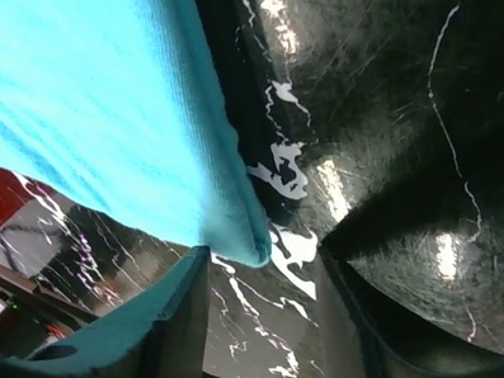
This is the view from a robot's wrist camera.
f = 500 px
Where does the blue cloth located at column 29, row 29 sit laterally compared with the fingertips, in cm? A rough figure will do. left 6
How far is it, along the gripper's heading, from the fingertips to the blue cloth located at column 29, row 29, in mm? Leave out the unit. 25
